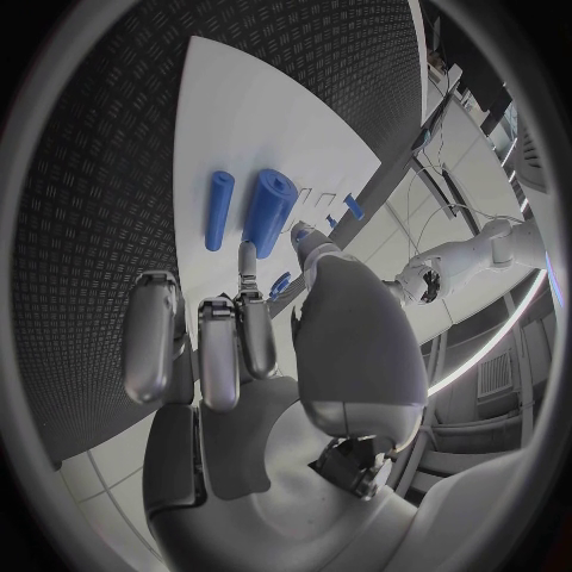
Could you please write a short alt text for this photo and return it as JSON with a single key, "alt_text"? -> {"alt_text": "Fisheye view past a grey robotic hand towards a white surface holding several blue objects."}
Tell me the distance from the viewpoint to the thick peg seen at 267,211. Answer in cm. A rough figure will do. -> 11
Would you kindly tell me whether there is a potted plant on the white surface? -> No, there is no potted plant on the white surface.
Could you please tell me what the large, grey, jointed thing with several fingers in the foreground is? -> A robotic hand
The thick peg seen at 267,211 to the point at 159,176, how far? Answer in cm. A rough figure will do. -> 8
Distance between the point at 219,271 and the point at 173,161 please
Answer in cm. A rough figure will do. -> 12
